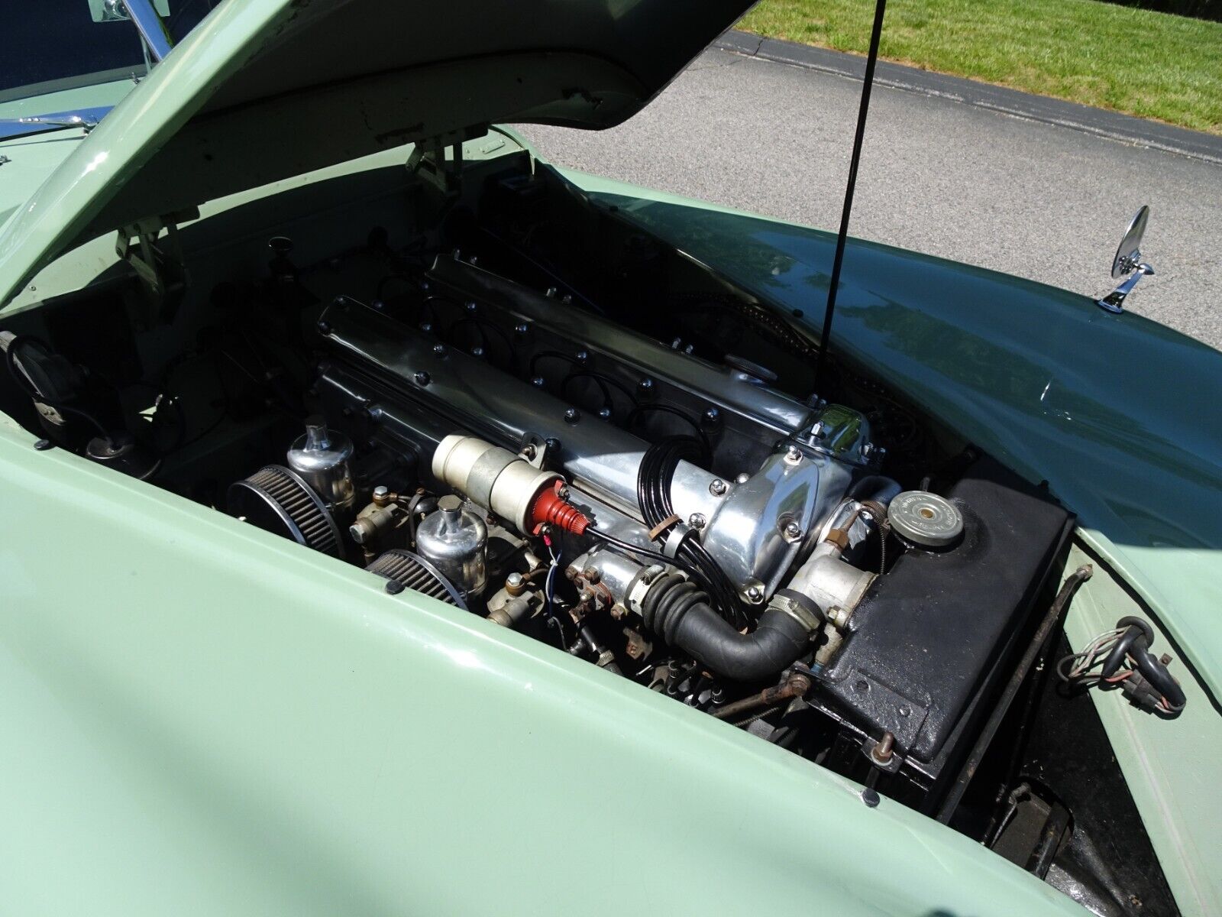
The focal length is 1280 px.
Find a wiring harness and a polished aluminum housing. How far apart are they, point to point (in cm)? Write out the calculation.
Wiring harness: at (1127, 668), depth: about 139.0 cm
Polished aluminum housing: at (598, 446), depth: about 153.7 cm
Gap across the image: about 62.7 cm
Depth gap = 153.7 - 139.0 = 14.7 cm
Distance = sqrt(gap across the image^2 + depth gap^2) = sqrt(62.7^2 + 14.7^2) = 64.4 cm
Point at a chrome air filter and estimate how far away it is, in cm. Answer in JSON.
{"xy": [285, 509], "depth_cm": 142.6}
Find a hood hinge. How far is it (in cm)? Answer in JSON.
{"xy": [156, 260], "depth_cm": 152.8}
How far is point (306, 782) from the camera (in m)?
1.175
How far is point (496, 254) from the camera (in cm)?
202.7
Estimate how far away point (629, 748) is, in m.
1.104
